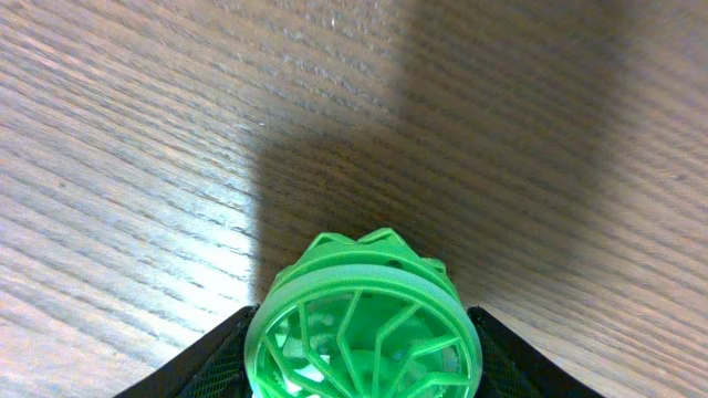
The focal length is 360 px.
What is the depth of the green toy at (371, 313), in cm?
7.6
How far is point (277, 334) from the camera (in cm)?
7.6
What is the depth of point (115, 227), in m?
0.101
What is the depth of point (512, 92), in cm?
9.4
